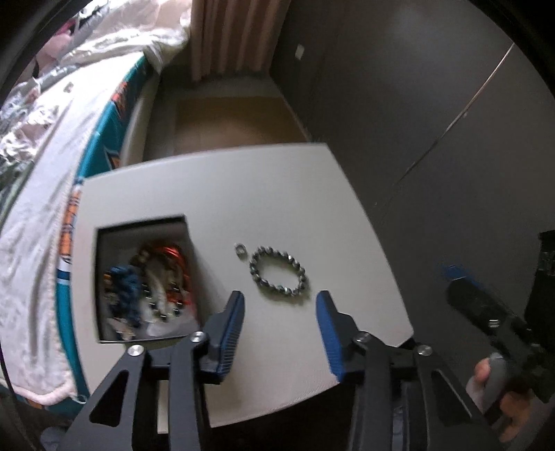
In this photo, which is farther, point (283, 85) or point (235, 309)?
point (283, 85)

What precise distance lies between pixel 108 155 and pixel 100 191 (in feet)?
0.646

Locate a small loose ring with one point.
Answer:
[239, 250]

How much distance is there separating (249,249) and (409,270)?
0.604 metres

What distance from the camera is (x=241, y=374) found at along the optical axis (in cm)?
19.1

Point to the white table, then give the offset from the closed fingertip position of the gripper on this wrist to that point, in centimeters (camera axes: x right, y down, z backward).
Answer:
[222,194], offset (-7.5, -9.7, -14.6)

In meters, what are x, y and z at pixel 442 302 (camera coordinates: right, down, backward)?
(0.503, 0.189, -0.495)

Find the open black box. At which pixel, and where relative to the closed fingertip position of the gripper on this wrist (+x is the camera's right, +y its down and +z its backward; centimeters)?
(142, 278), offset (-13.7, 0.3, -5.1)

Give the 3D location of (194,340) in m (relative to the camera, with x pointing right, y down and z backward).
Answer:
(-0.033, 0.038, -0.071)

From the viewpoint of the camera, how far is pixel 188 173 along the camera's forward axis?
0.911 ft

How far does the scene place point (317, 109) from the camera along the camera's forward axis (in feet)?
3.019

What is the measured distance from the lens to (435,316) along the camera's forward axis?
52.0 cm

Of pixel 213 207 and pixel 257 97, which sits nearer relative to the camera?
pixel 213 207

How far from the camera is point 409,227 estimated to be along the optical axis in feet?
1.956

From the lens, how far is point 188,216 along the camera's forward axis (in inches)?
9.93

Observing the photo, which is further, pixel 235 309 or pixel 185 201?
pixel 185 201

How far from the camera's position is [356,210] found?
31.7cm

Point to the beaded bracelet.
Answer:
(279, 270)

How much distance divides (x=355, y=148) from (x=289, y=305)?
0.745 metres

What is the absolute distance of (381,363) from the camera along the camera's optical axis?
6.1 centimetres

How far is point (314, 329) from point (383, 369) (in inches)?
7.18
